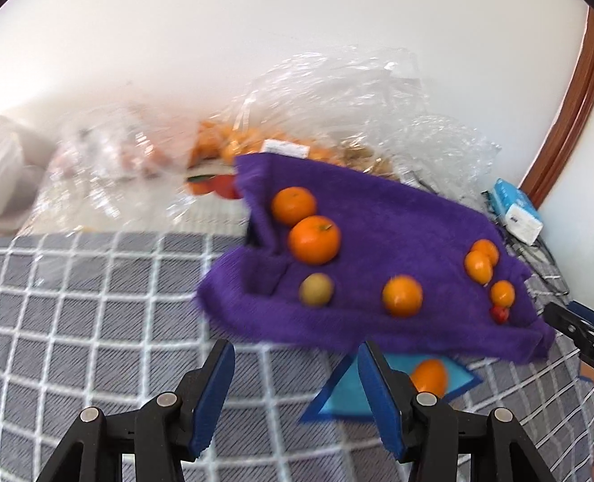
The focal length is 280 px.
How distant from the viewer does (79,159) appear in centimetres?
20.9

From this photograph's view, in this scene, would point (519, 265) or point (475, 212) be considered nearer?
point (519, 265)

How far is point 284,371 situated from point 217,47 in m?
0.405

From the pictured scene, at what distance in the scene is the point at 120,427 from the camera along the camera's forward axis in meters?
0.055

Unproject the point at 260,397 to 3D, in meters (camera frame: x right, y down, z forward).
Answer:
(-0.024, 0.098, 0.154)

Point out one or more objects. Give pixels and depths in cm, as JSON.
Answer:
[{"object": "purple towel", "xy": [390, 242], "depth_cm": 28.8}, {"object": "checked cloth", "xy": [76, 323], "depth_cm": 15.2}]

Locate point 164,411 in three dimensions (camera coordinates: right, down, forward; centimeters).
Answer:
(-3.8, 4.7, 6.1)

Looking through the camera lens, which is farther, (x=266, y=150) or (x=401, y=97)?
(x=401, y=97)

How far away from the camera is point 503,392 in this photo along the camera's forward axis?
18.2 centimetres

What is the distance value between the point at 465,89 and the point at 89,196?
1.899 feet

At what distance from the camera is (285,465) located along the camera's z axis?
12.3 centimetres

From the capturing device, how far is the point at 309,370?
17.4 cm

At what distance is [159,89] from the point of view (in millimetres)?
333

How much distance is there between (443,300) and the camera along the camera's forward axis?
24.5 centimetres

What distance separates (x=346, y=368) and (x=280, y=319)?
6.4cm

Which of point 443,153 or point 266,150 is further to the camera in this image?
point 443,153

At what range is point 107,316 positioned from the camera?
6.46 inches

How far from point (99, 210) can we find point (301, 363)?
0.224 m
